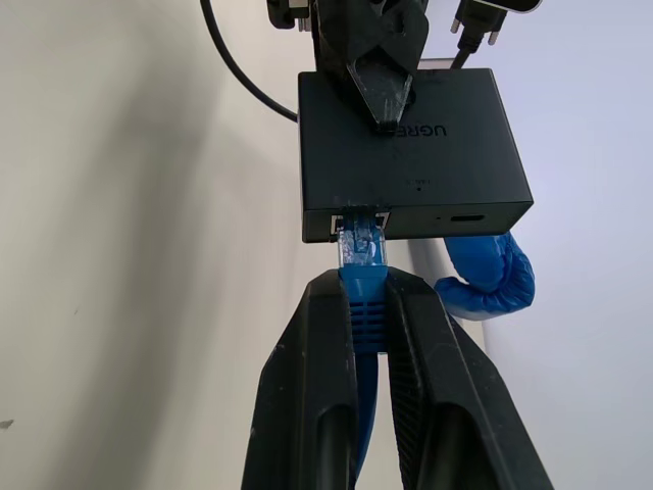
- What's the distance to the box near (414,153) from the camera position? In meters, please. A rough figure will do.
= 0.11
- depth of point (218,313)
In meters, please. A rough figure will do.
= 0.24
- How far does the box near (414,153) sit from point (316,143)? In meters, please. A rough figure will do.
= 0.03
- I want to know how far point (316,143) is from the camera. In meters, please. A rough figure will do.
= 0.11
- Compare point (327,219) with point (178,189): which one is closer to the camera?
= point (327,219)
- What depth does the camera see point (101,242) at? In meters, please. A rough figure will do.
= 0.19
